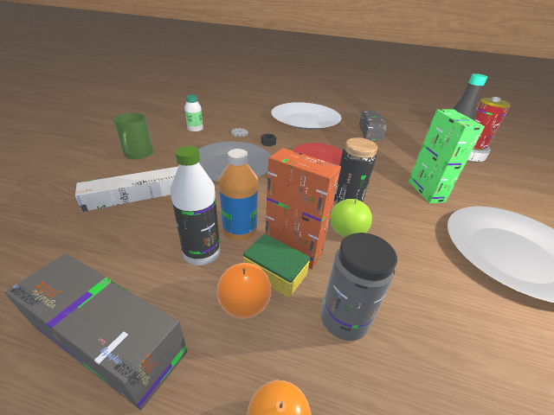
Which is closer: the plate near <507, 248>, the box near <102, 326>?

the box

Please determine how far apart the plate near <507, 248> and the jar near <356, 169> are.

31.1 centimetres

Tell me the distance between the camera and point <468, 249>.

51.6 centimetres

